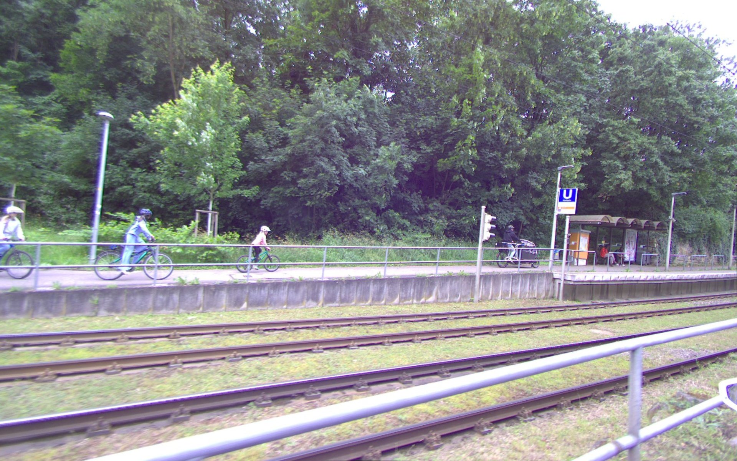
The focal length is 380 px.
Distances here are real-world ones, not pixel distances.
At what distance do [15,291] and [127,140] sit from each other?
16057 mm

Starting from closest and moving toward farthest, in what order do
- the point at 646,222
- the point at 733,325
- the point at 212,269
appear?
1. the point at 212,269
2. the point at 733,325
3. the point at 646,222

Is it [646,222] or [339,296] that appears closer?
[339,296]

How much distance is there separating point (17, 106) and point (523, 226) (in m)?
23.5

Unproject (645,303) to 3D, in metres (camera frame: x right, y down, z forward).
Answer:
(10.54, 2.58, 14.56)

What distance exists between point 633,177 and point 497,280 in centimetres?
1497

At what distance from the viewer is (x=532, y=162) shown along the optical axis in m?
23.7

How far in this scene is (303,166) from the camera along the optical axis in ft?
51.8

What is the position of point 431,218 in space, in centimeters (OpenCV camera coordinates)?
(300, -71, 1877)

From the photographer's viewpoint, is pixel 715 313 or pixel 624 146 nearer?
pixel 715 313

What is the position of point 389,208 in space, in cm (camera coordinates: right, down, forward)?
(85, -116, 1816)

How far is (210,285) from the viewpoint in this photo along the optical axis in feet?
28.7

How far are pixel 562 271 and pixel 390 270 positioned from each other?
730cm

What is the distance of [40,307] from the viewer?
726cm

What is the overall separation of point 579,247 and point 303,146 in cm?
1666

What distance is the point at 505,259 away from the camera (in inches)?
640

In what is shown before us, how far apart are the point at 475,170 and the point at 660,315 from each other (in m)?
11.5

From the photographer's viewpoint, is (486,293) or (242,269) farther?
(486,293)

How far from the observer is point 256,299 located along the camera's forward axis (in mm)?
9329

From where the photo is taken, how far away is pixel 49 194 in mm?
20957

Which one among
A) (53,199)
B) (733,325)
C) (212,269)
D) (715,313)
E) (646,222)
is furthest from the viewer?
(646,222)

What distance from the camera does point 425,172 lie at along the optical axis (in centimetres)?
2372

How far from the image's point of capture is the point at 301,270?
11.2 meters
